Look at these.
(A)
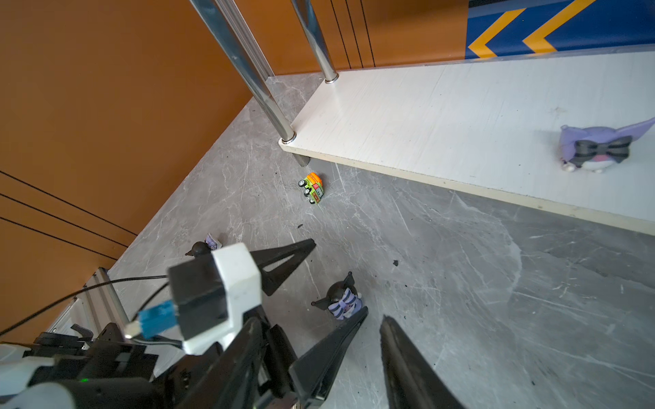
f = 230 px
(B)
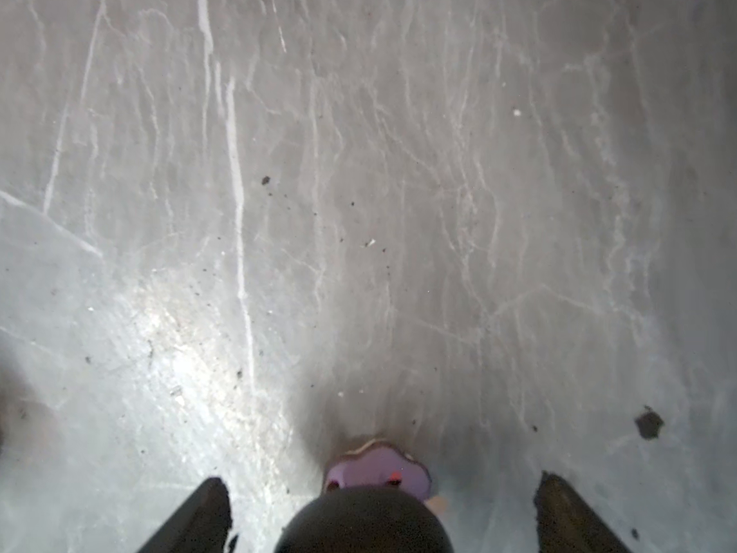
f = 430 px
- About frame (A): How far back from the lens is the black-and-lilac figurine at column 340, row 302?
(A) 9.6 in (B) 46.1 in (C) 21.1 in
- A
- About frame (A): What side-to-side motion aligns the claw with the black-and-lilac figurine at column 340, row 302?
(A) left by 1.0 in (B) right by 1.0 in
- B
